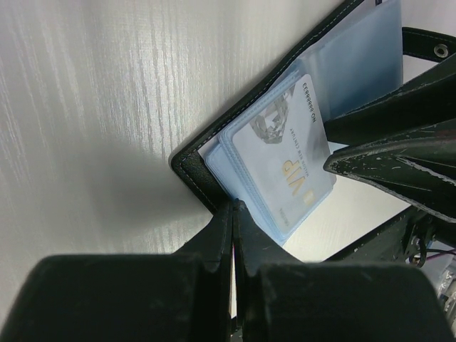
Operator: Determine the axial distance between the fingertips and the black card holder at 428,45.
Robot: roughly 3.8 in
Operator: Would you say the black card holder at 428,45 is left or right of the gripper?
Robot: right
